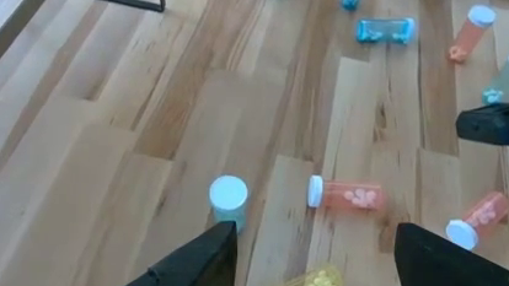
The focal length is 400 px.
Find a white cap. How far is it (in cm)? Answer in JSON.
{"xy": [461, 232], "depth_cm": 33.4}
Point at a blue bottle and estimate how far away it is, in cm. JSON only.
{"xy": [376, 30], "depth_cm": 45.4}
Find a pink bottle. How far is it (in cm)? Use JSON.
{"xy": [336, 194], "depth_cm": 34.7}
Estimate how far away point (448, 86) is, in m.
0.439
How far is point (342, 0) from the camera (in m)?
0.482
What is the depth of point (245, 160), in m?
0.363
